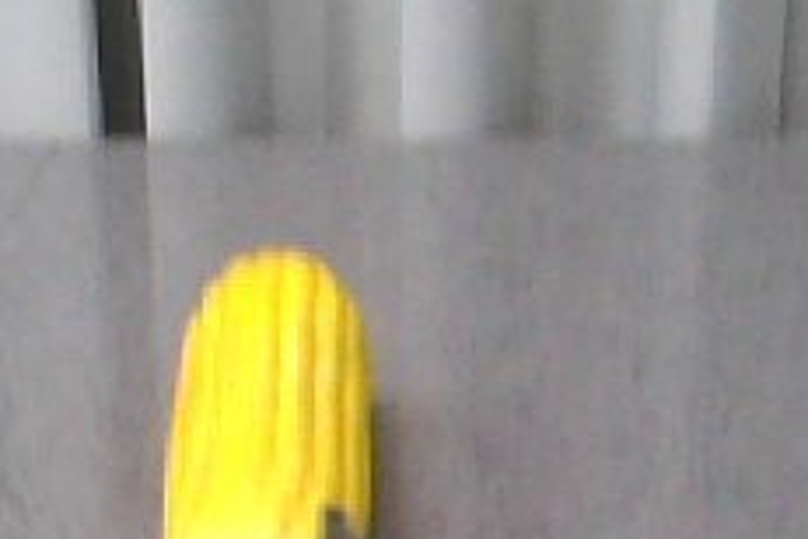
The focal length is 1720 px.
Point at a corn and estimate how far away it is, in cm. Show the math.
Pixel: (264, 428)
Edges: (166, 458), (376, 458)
Apparent size = 376 - 166 = 210 px
Physical size: about 4.9 cm
Depth = focal length * physical size / apparent size = 1720 * 4.9 / 210 = 40.1 cm
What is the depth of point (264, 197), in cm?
69.2
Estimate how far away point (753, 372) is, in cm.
51.9
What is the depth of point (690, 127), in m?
0.744
